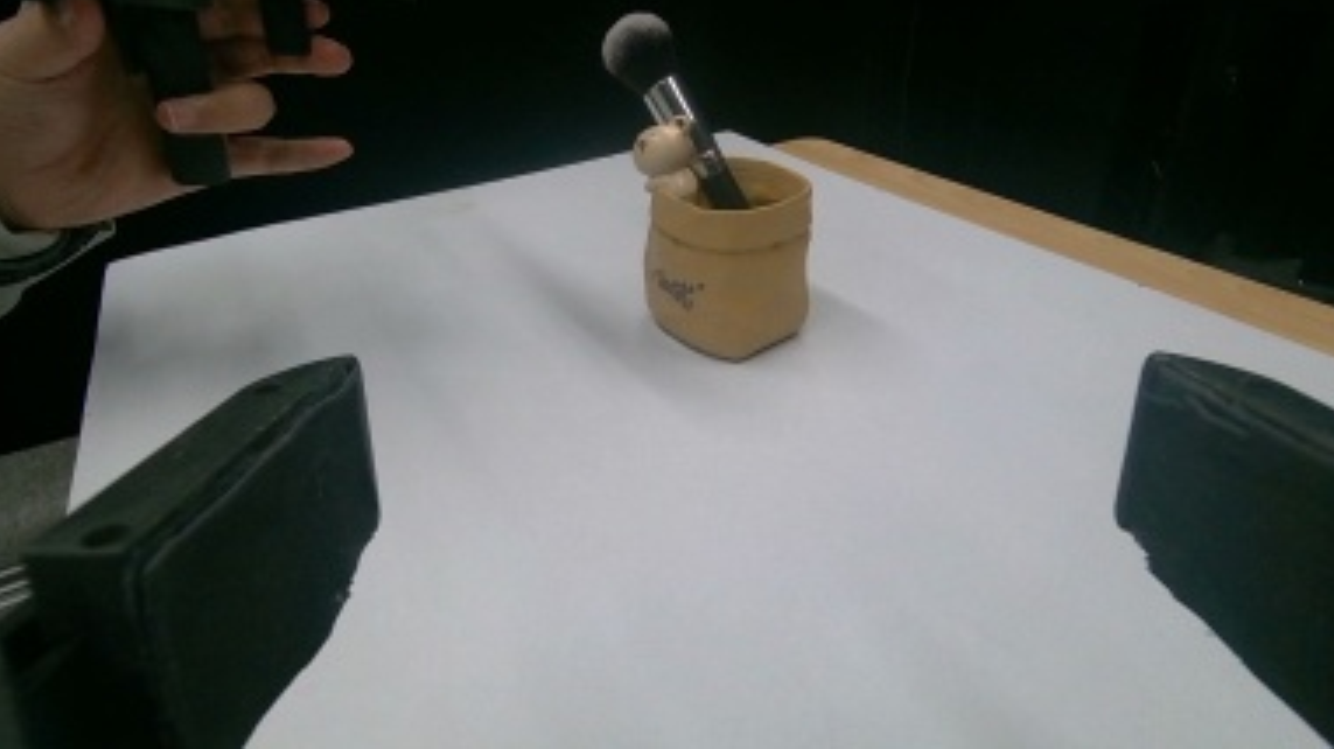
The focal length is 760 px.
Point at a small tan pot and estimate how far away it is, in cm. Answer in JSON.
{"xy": [723, 253], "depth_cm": 33.9}
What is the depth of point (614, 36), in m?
0.358
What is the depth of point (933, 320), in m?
0.395
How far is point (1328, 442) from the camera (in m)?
0.065
